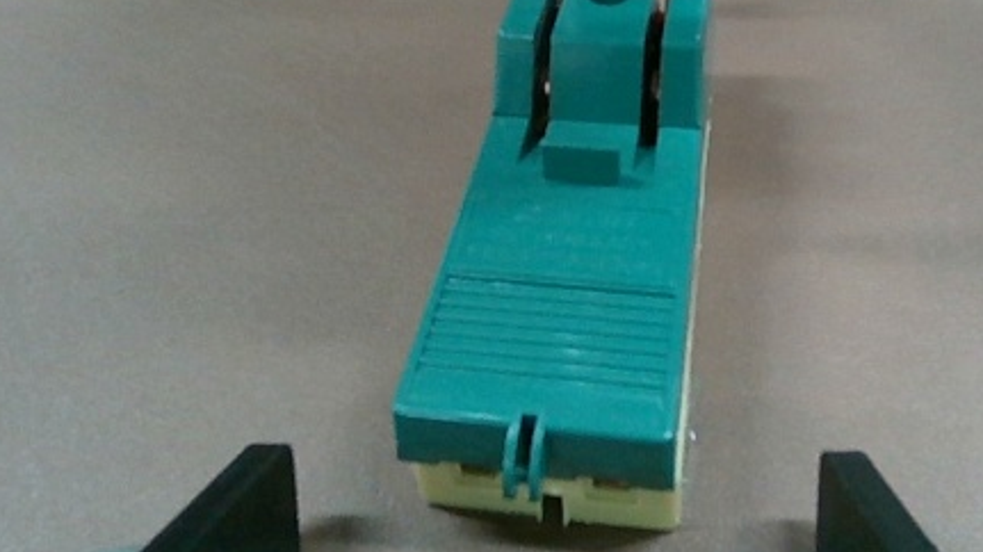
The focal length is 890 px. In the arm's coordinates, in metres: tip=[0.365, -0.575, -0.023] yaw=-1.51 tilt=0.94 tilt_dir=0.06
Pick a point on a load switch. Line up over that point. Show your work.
Load switch: pixel (566, 268)
Where the gripper would land: (560, 496)
Offset right in the image ≈ 0.003 m
Offset up in the image ≈ 0.019 m
Image right, in the arm's axes = (cos(yaw), sin(yaw)) = (cos(-1.51), sin(-1.51)) = (0.061, -0.998)
Image up, in the arm's axes = (-sin(yaw), cos(yaw)) = (0.998, 0.061)
Move = offset right × image right + offset up × image up = 0.003 × (0.061, -0.998) + 0.019 × (0.998, 0.061) = (0.019, -0.002) m
Goal = tip + move = (0.365, -0.575) + (0.019, -0.002) = (0.384, -0.577) m
Length of the move = √(0.019² + (-0.002)²) = 0.019 m
Lined up before moving (within 0.02 m)? 0.019 < 0.02, so yes
